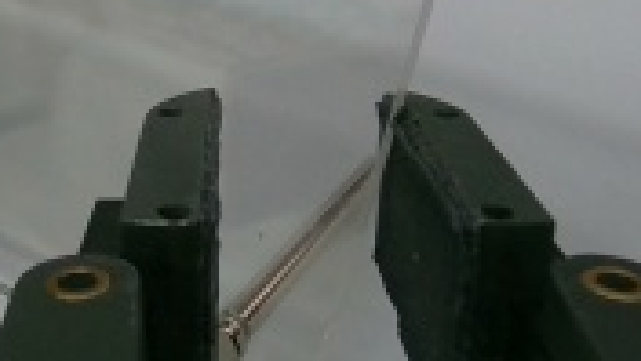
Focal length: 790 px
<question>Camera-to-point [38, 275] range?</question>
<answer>Around 0.070 metres.</answer>
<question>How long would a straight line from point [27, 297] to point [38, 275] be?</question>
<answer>Roughly 0.004 metres in a straight line.</answer>
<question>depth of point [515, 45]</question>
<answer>It's roughly 0.190 metres from the lens.</answer>
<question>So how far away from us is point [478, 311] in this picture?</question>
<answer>It's about 0.079 metres away.</answer>
